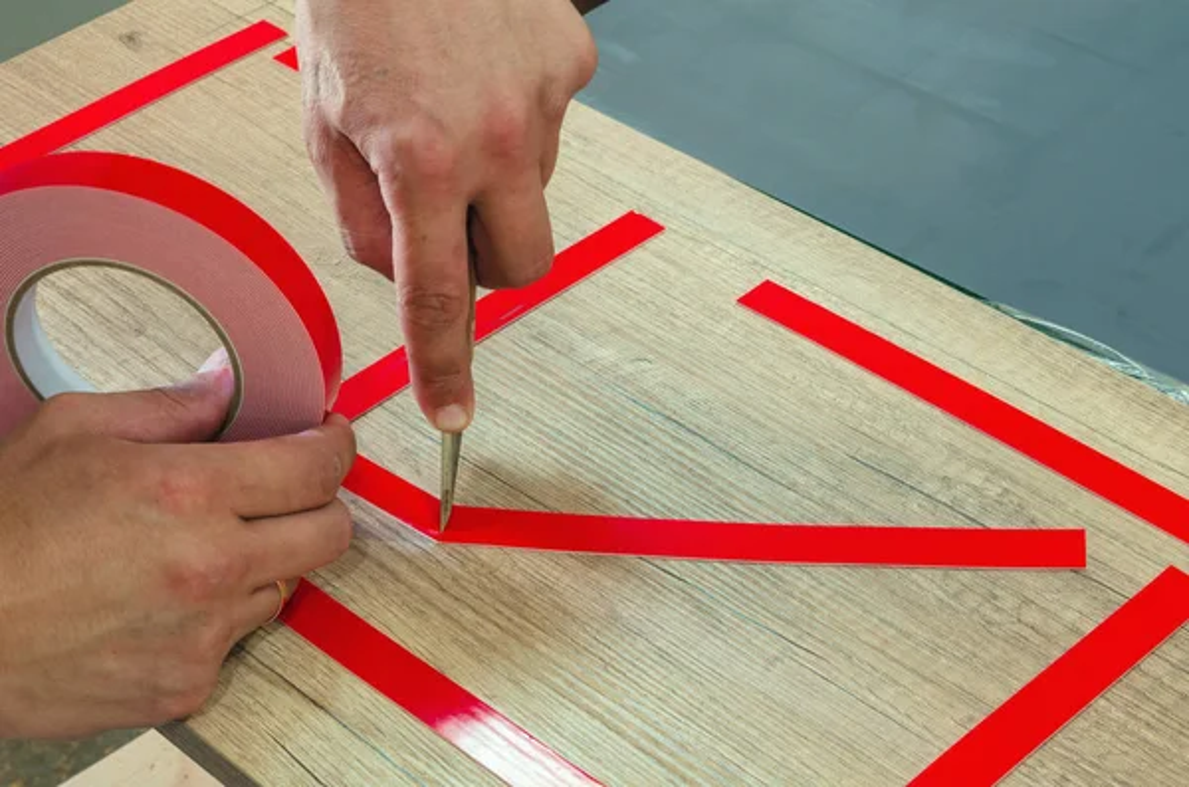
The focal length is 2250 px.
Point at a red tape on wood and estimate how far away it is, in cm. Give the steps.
Location: (718, 534)
Edges: (343, 486), (1080, 558)
Size in the image = √((1080 - 343)² + (558 - 486)²) = 741 px
Real size ≈ 25.0 cm
Depth = focal length · real size / size in the image = 2250 · 25.0 / 741 = 75.9 cm
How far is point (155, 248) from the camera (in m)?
0.719
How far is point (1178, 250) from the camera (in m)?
0.980
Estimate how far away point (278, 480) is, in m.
0.724
